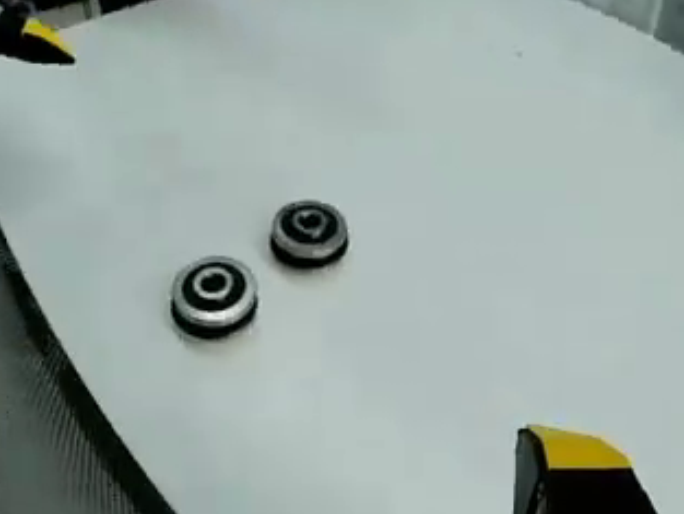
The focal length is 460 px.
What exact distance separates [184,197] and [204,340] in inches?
4.23

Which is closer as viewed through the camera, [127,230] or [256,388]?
[256,388]

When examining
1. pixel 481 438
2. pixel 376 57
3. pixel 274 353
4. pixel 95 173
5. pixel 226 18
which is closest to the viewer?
pixel 481 438

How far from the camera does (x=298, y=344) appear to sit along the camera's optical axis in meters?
0.217

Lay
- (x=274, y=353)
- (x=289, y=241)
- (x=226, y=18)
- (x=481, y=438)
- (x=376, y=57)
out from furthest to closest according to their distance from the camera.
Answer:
(x=226, y=18) → (x=376, y=57) → (x=289, y=241) → (x=274, y=353) → (x=481, y=438)

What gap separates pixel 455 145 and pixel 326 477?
251 millimetres

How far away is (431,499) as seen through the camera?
17.1cm

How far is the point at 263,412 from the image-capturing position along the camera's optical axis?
7.57 inches

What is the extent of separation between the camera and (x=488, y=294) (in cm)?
24.3

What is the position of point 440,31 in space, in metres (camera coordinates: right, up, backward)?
(0.126, 0.261, -0.496)

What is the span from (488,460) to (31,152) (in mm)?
379

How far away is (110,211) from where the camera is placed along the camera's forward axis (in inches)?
10.49

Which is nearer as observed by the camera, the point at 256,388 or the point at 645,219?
the point at 256,388

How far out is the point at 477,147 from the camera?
1.095 feet

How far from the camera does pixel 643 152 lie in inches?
13.96

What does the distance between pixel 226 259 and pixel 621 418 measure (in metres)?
0.222

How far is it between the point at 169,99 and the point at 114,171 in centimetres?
10.4

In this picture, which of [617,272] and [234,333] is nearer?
[234,333]

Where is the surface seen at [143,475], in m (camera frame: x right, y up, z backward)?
(-0.079, -0.095, -0.167)

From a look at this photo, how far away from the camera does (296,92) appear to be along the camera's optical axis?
0.375 m

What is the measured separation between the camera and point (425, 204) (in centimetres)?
28.8

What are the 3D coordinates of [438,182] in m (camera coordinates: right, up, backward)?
(0.065, 0.048, -0.303)

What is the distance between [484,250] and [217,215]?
0.161m
